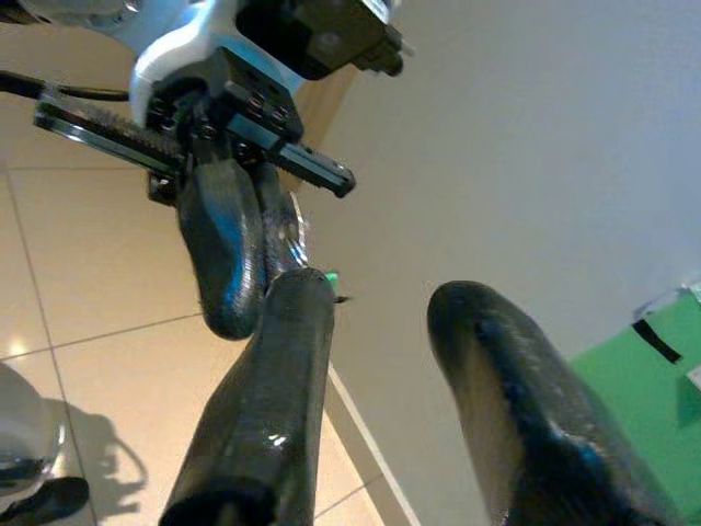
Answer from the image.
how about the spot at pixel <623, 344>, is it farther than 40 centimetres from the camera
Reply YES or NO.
YES.
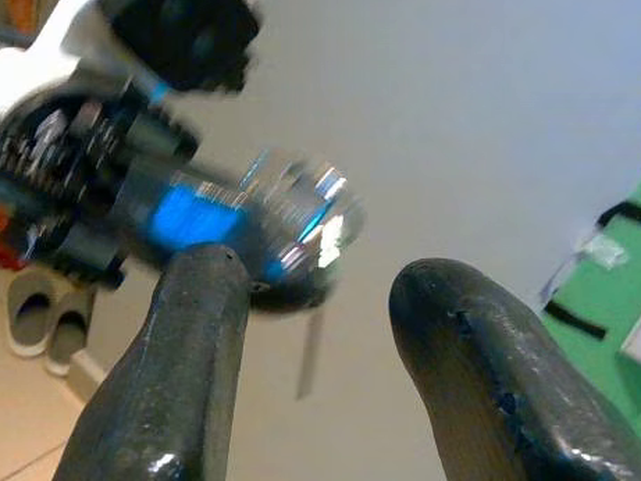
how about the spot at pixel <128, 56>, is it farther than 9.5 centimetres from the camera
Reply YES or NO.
YES.
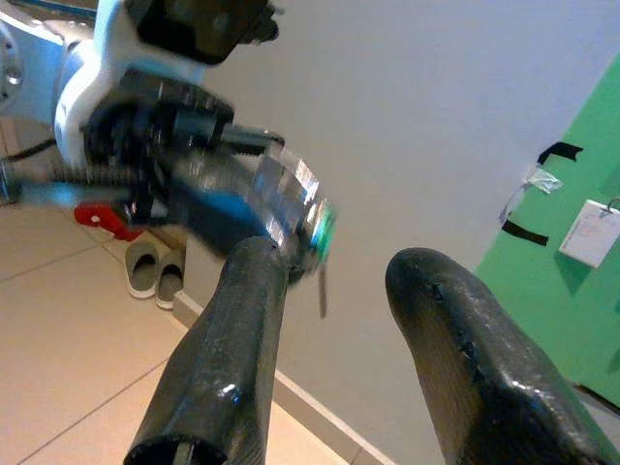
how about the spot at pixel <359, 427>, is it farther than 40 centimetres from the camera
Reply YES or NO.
YES.
